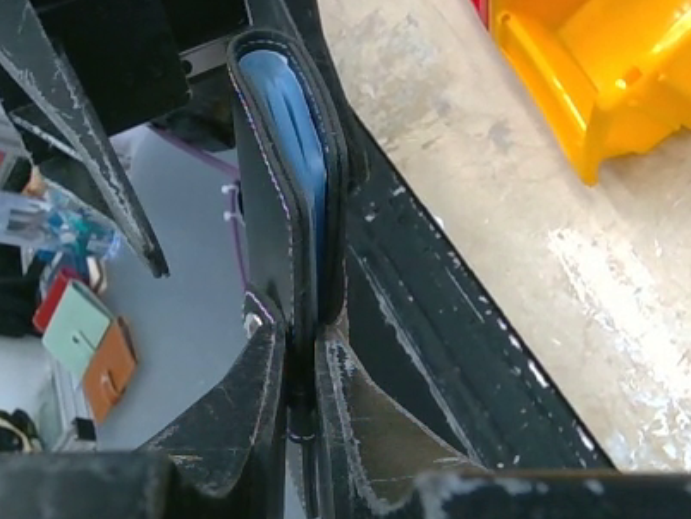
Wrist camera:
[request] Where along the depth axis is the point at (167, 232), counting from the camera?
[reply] 73.4 centimeters
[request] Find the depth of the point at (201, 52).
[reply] 23.6 centimeters
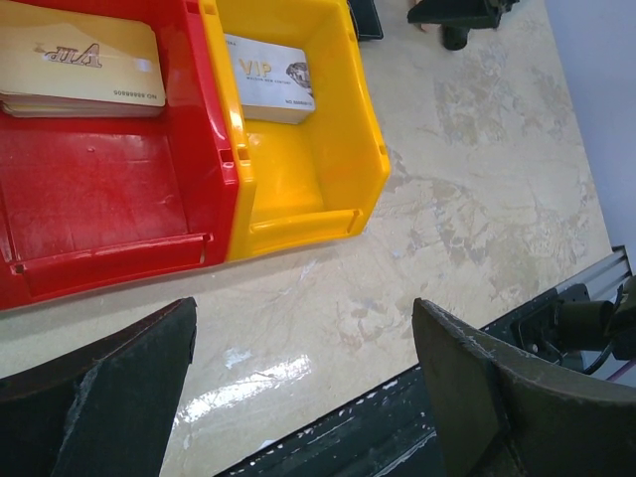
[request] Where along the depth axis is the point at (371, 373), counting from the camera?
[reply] 34.3 centimeters
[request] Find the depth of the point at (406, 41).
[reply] 44.9 centimeters
